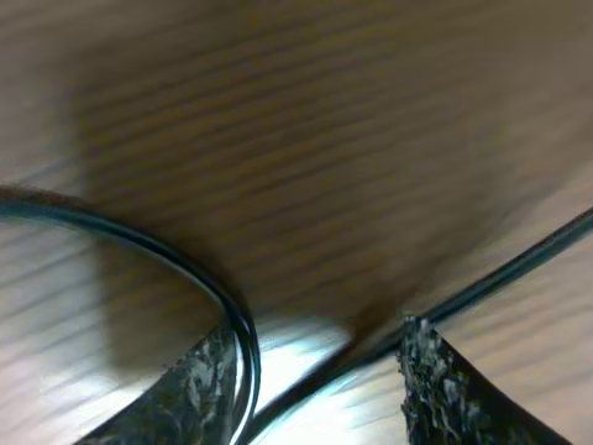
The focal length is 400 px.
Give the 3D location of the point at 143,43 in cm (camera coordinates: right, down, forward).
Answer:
(-3.1, -3.6, 8.2)

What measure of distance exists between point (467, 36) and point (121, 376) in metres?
0.11

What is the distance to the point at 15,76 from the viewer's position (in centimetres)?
8.0

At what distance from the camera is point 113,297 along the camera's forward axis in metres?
0.09

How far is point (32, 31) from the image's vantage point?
0.259 feet

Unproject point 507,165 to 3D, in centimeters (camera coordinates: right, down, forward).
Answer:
(5.3, -1.4, 9.8)

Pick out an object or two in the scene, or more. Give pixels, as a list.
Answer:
- black cable (168, 252)

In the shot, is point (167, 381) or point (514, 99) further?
point (514, 99)

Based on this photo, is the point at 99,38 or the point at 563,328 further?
the point at 563,328

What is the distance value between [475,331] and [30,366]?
111mm

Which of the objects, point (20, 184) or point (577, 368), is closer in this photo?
point (20, 184)

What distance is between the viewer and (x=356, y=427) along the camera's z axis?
11.0 centimetres

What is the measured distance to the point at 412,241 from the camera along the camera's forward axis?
0.10 meters

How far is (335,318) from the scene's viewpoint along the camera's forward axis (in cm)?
10.1

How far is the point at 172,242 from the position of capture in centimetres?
9.2

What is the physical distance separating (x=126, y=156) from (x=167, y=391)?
4.8 centimetres

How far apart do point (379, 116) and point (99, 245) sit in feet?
0.23

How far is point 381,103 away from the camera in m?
0.09
